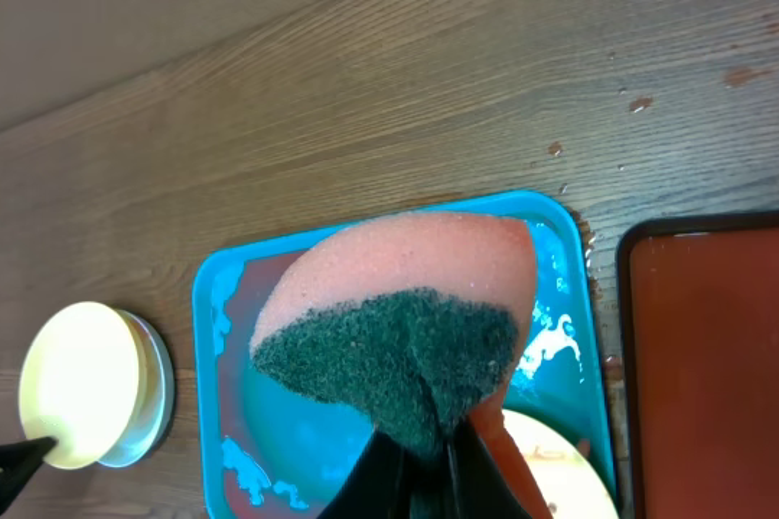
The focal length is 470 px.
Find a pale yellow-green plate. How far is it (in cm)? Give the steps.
Pixel: (80, 389)
Opposite edges: (49, 435), (120, 316)
Apparent size = √((120 - 49)² + (435 - 316)²) = 139 px
Actual size ≈ 16.7 cm
Distance = focal length · actual size / apparent size = 470 · 16.7 / 139 = 56.5 cm
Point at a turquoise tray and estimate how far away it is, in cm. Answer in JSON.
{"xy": [282, 441], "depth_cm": 47.2}
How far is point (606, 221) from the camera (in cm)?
36.0
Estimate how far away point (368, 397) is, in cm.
7.8
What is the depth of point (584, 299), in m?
0.35
